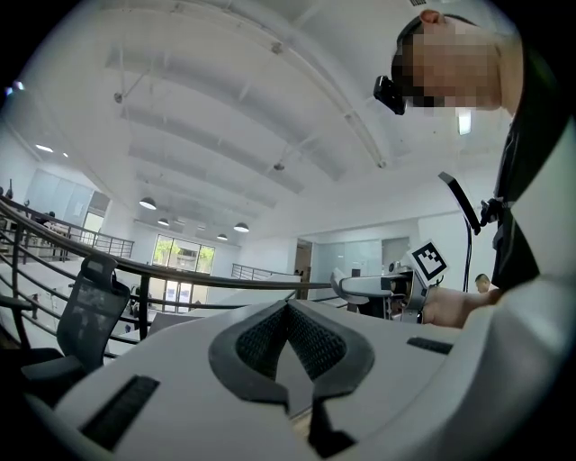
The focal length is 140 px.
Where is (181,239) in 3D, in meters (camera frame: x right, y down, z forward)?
(-5.882, 0.353, 6.415)

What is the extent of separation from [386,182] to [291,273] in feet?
13.27

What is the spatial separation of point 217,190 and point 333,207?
4275 millimetres

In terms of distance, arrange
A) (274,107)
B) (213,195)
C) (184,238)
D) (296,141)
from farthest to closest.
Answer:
(184,238) > (213,195) > (296,141) > (274,107)

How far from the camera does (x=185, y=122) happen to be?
2.21m

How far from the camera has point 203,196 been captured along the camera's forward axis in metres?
5.18

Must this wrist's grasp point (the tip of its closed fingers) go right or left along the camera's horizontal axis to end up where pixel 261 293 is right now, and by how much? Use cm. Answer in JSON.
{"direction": "left", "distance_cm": 55.1}

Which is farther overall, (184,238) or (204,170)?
(184,238)

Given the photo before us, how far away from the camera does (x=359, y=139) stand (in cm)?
205.2

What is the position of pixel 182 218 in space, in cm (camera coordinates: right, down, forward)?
(-523.4, -71.3, 576.0)

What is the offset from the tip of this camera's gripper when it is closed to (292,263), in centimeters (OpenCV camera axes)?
(14.5, 107.6, 481.1)

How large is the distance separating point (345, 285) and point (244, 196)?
5.31 metres

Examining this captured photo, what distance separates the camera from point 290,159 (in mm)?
3309

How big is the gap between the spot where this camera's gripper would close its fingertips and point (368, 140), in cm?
301.7

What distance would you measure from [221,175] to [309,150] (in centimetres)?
305.3

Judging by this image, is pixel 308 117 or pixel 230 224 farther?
pixel 230 224

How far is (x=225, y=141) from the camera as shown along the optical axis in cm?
289.3

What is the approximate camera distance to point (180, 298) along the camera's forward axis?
21.818 ft

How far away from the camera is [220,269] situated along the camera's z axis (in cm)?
710.2

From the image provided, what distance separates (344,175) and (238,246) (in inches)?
259.66

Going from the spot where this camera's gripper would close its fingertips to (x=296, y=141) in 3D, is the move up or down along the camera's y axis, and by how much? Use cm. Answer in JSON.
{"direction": "up", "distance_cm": 198.0}

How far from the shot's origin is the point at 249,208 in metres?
6.11

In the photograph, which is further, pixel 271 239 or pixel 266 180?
pixel 271 239

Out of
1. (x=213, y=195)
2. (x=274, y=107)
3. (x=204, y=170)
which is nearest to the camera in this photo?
(x=274, y=107)

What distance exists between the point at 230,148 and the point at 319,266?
534.0cm

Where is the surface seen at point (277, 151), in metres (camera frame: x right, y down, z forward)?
(-0.259, -2.059, 3.157)

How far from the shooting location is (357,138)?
2047 millimetres
